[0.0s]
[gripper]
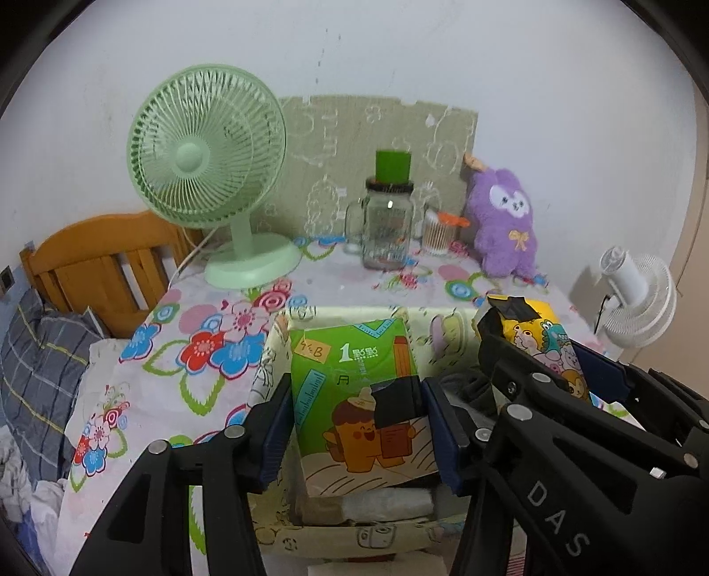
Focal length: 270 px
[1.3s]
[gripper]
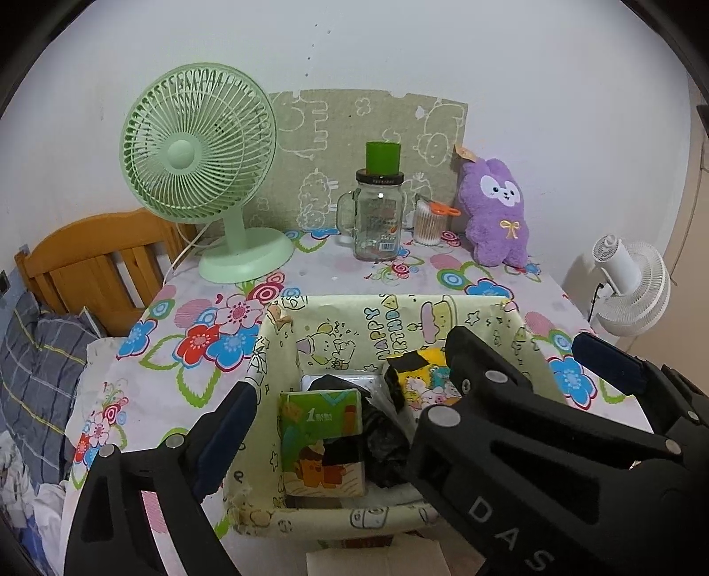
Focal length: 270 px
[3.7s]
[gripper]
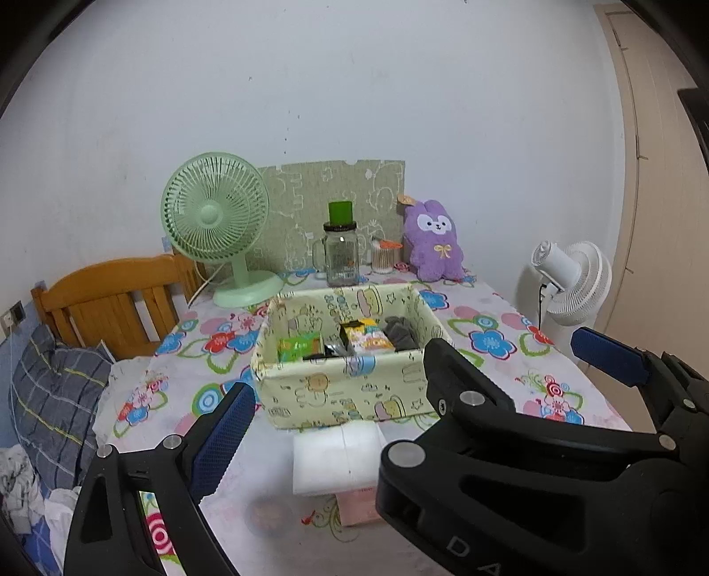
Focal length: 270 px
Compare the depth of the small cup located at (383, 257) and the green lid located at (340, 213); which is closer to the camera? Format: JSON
{"answer": "green lid"}
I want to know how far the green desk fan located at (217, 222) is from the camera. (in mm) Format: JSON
{"answer_mm": 413}
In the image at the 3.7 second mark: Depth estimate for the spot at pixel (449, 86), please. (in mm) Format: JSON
{"answer_mm": 517}
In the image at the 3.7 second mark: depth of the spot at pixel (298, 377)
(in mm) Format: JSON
{"answer_mm": 232}
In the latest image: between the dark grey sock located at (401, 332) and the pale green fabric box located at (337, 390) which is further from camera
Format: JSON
{"answer": "dark grey sock"}
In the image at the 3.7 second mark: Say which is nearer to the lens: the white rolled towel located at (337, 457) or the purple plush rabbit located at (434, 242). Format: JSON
{"answer": "white rolled towel"}
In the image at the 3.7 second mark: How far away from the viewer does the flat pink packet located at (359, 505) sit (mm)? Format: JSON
{"answer_mm": 194}
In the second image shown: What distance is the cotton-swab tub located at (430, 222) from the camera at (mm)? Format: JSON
{"answer_mm": 453}
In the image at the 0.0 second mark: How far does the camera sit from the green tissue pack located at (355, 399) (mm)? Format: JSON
{"answer_mm": 97}
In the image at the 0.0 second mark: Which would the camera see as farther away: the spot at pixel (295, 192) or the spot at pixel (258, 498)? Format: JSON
{"answer": "spot at pixel (295, 192)"}
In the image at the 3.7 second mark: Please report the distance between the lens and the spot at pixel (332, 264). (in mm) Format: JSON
{"answer_mm": 573}
